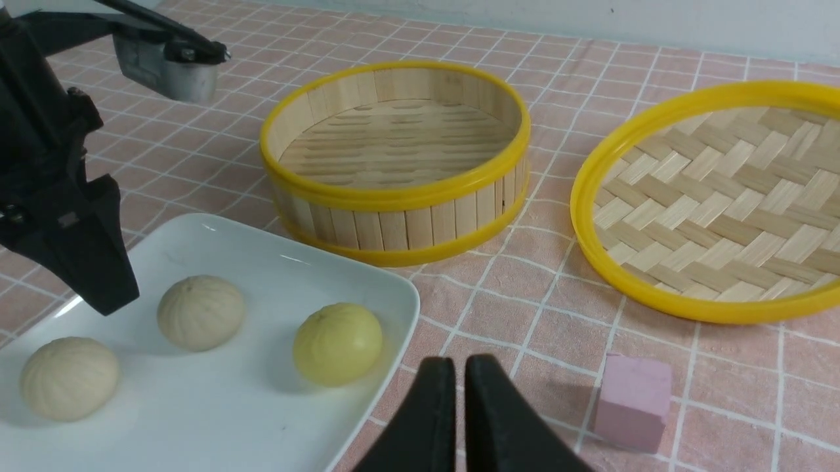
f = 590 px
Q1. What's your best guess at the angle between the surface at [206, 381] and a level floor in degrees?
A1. Around 0°

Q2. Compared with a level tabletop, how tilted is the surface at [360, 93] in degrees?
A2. Around 90°

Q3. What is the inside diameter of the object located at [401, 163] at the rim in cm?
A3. Around 20.9 centimetres

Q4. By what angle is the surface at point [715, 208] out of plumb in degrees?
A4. Around 75°

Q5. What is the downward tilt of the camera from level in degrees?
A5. Around 39°

